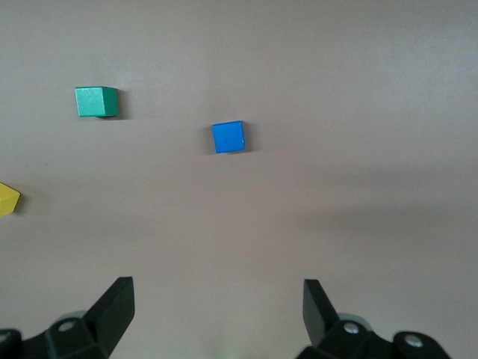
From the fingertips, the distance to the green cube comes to 446 millimetres.
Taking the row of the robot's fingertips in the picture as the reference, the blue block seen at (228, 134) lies above it.
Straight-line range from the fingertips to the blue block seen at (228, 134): 366 millimetres.
